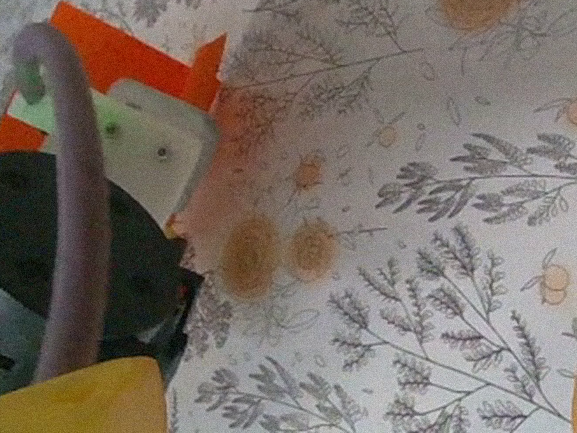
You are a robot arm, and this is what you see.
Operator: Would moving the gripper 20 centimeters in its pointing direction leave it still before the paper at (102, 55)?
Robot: Yep.
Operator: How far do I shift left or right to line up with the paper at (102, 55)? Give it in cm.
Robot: 13 left
